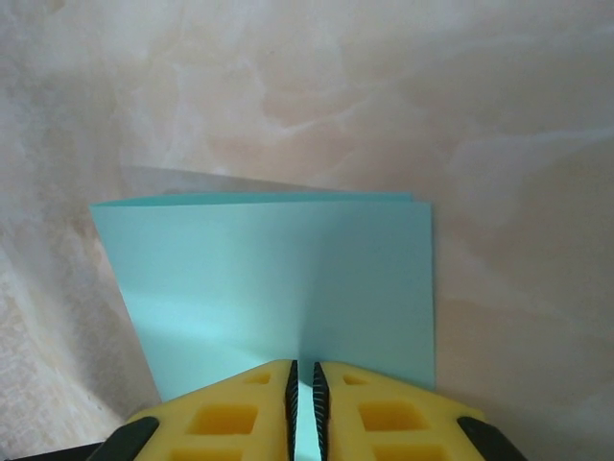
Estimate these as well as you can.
- Estimate the distance from the camera to pixel (327,150). Report lengths in centimetres. A rough figure will do. Number only.
= 7
- is pixel (444,377) closer than 10 centimeters to the camera
True or false?
= true
- quick check: pixel (3,128) or pixel (584,230) closer to cam?
= pixel (584,230)
- Give me the depth of pixel (118,333). Report lengths in centimetres. A rough figure will do. Number only.
= 15
- Work out whether pixel (117,221) or pixel (64,268) is the more distant one.
= pixel (64,268)
